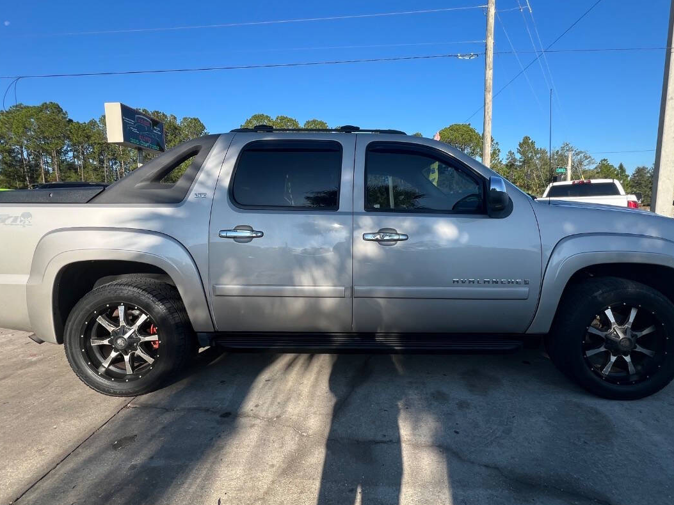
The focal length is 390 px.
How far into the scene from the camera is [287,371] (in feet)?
10.8

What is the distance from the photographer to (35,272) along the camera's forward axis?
273cm

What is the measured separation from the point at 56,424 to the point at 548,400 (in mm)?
3351

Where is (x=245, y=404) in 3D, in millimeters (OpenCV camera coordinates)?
(-644, 1066, 2813)

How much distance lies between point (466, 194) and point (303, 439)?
1969 millimetres

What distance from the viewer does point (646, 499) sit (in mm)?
1920

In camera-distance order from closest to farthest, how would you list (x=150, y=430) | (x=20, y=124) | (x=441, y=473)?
(x=441, y=473) → (x=150, y=430) → (x=20, y=124)

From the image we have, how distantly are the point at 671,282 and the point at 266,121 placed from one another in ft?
144

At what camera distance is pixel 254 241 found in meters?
2.67

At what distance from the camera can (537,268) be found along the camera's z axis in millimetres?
2658

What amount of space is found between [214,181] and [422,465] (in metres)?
2.24

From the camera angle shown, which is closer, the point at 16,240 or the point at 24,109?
the point at 16,240

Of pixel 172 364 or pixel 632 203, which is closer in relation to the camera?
pixel 172 364

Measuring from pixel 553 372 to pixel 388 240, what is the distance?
75.2 inches

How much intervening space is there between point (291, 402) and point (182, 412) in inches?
29.1

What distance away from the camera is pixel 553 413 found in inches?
104

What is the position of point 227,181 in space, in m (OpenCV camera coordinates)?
(-0.79, -0.52, 2.78)

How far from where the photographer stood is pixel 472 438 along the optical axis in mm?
2390

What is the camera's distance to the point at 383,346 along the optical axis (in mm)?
2783

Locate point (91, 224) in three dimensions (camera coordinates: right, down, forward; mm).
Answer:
(-1701, -201, 2719)

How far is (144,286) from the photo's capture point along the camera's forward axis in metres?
2.82

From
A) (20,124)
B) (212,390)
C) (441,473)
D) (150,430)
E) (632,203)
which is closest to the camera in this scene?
(441,473)

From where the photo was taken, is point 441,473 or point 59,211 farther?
point 59,211
